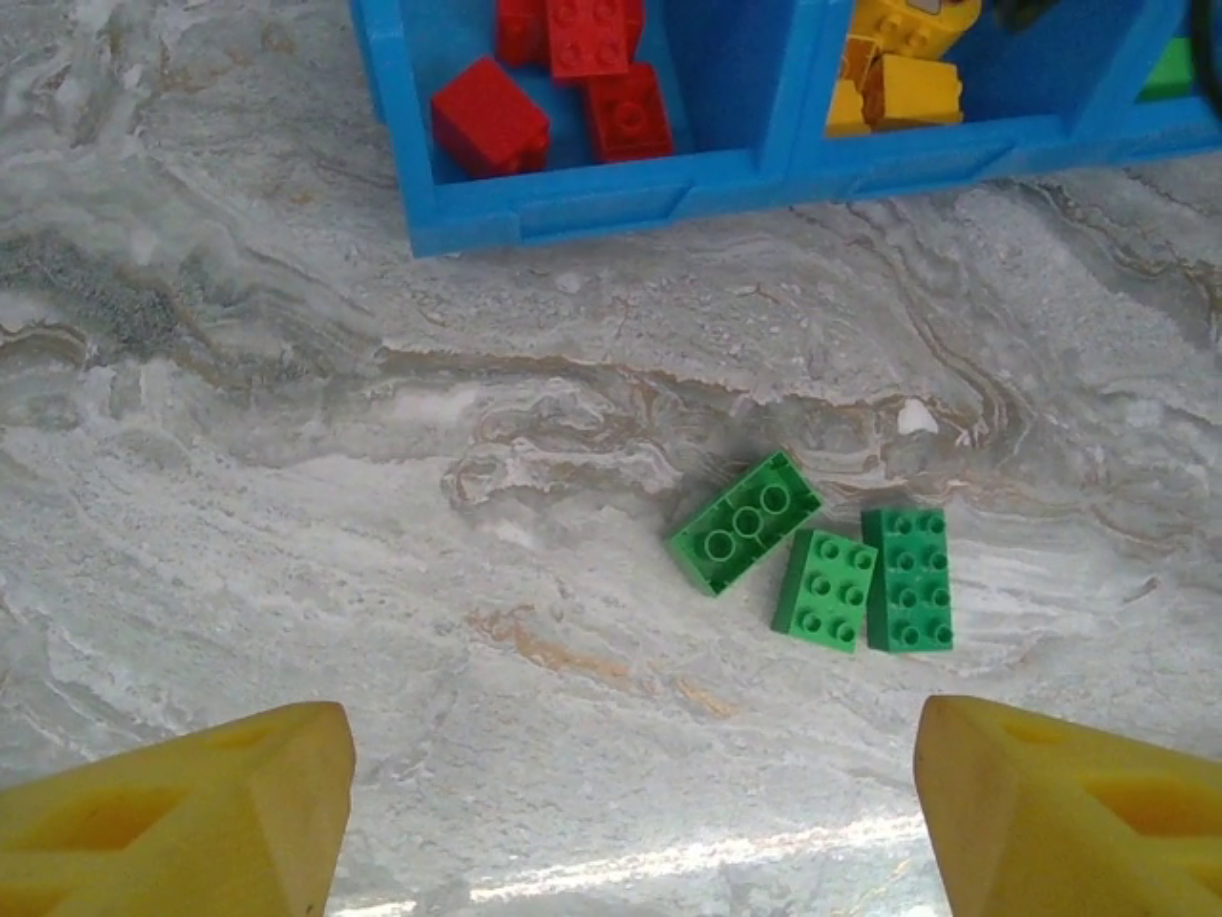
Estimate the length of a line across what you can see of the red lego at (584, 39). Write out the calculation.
Actual size ~ 3.2 cm
Endpoints: (548, 41), (627, 37)
Size in the image = sqrt((627 - 548)**2 + (41 - 37)**2) = 79 px
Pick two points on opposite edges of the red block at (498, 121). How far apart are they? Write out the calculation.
Actual size ~ 4.0 cm
Endpoints: (457, 161), (526, 95)
Size in the image = sqrt((526 - 457)**2 + (161 - 95)**2) = 95 px
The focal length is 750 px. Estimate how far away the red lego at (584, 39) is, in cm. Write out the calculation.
Distance from the camera = focal length * actual size / size in the image = 750 * 3.2 / 79 = 30.4 cm
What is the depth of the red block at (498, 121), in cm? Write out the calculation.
Distance from the camera = focal length * actual size / size in the image = 750 * 4.0 / 95 = 31.6 cm
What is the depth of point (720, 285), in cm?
35.4
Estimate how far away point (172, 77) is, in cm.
31.9
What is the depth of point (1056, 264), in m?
0.392
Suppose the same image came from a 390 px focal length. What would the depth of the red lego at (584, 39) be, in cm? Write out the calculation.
Distance from the camera = focal length * actual size / size in the image = 390 * 3.2 / 79 = 15.8 cm
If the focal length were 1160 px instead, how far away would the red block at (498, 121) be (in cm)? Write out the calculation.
Distance from the camera = focal length * actual size / size in the image = 1160 * 4.0 / 95 = 48.8 cm
